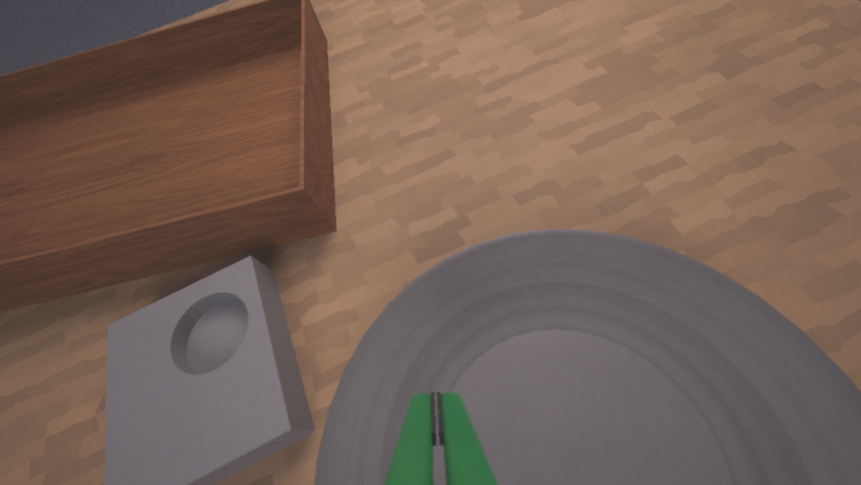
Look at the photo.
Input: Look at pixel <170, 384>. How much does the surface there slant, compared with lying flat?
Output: 0 degrees.
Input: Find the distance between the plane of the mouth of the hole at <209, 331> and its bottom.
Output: 1.0 centimetres.
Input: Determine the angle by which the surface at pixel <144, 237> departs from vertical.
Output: 1 degree.
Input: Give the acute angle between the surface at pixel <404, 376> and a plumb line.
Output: 59 degrees.
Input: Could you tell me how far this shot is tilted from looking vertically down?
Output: 30 degrees.
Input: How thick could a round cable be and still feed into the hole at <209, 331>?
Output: 3.9 centimetres.
